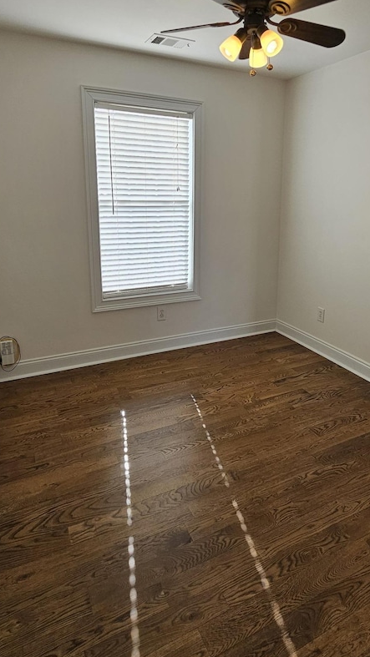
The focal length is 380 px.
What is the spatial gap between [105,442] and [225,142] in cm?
270

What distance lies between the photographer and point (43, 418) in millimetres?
2770

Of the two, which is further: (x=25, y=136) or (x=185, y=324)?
(x=185, y=324)

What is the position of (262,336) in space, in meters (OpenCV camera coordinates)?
(0.84, 0.06, 4.12)

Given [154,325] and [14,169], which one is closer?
[14,169]

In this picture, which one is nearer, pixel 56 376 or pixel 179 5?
pixel 179 5

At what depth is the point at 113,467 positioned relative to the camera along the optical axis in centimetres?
230

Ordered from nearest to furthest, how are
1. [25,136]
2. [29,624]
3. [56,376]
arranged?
[29,624], [25,136], [56,376]

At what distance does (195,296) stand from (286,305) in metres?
1.04

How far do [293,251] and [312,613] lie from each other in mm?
2971

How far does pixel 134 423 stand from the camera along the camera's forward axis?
8.80ft

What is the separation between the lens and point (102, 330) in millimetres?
3508

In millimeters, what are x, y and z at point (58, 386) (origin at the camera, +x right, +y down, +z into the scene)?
(-964, 424, 3167)

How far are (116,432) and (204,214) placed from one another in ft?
6.69

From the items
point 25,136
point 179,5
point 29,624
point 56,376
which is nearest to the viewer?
point 29,624

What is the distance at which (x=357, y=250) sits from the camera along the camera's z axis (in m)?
3.03

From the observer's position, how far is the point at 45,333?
10.9 feet

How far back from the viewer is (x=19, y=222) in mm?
2965

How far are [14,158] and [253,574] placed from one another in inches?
116

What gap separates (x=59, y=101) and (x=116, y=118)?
440 millimetres

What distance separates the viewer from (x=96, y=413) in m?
2.80

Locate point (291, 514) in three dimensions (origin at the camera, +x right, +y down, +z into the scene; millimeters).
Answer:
(514, 867, 1938)

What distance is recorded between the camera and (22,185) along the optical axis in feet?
9.48
